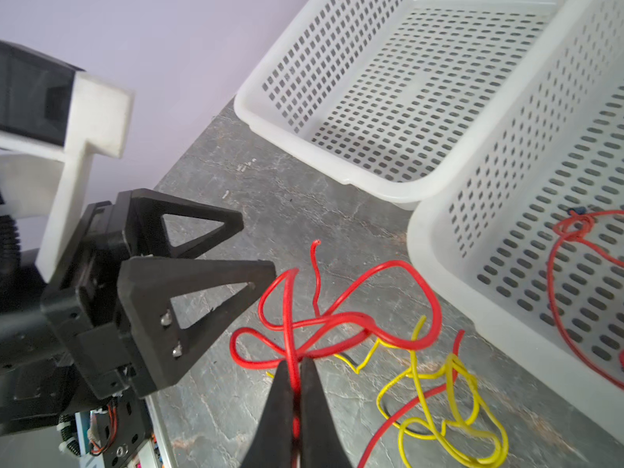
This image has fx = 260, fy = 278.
<question>what's the real distance point (597, 188) to point (543, 234)
A: 10 centimeters
B: 5 centimeters</question>
<answer>B</answer>
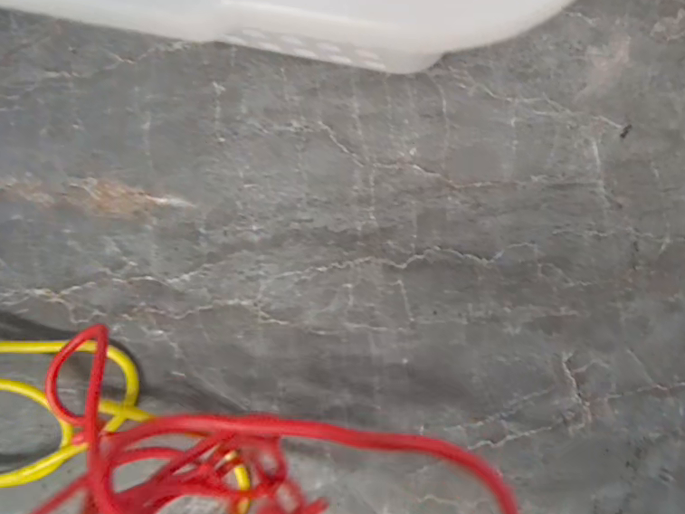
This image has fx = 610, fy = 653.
<question>what's the real distance point (572, 122) to point (537, 318)
A: 10 centimeters
B: 6 centimeters
C: 18 centimeters
D: 30 centimeters</question>
<answer>B</answer>
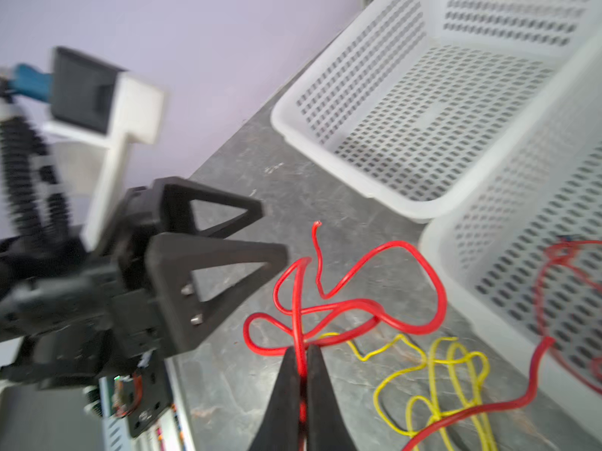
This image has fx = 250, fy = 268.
<question>what's the real distance point (58, 123) to point (23, 27)
A: 154 centimeters
B: 80 centimeters
C: 298 centimeters
D: 41 centimeters</question>
<answer>D</answer>
